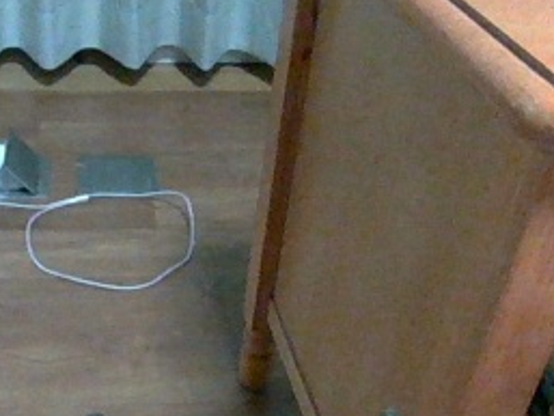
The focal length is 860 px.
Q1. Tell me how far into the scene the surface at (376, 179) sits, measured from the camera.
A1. approx. 55.9 centimeters

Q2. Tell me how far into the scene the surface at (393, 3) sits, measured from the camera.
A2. approx. 46.8 centimeters

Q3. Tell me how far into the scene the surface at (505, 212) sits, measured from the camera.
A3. approx. 38.8 centimeters

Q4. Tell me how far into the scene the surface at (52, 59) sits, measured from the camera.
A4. approx. 159.0 centimeters

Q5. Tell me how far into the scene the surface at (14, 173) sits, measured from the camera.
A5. approx. 125.6 centimeters

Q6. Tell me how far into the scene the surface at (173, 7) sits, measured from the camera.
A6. approx. 161.1 centimeters

